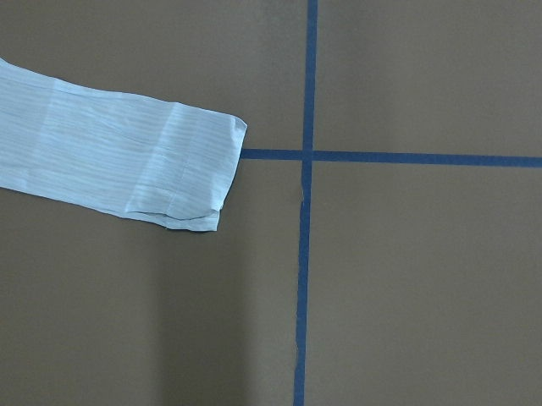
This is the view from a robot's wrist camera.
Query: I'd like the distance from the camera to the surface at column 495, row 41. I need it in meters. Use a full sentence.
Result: The distance between the lens and the surface at column 495, row 41 is 0.381 meters.
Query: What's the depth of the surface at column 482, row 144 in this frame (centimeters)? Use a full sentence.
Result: The distance between the lens and the surface at column 482, row 144 is 37.8 centimeters.
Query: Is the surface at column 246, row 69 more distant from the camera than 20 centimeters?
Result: yes
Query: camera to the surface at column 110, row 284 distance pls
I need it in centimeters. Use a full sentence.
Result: Looking through the camera, the surface at column 110, row 284 is about 38.8 centimeters away.
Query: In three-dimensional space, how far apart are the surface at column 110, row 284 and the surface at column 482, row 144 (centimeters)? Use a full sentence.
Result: The estimated distance from the surface at column 482, row 144 to the surface at column 110, row 284 is 38.8 centimeters.
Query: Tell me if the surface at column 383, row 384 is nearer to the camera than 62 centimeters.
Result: yes
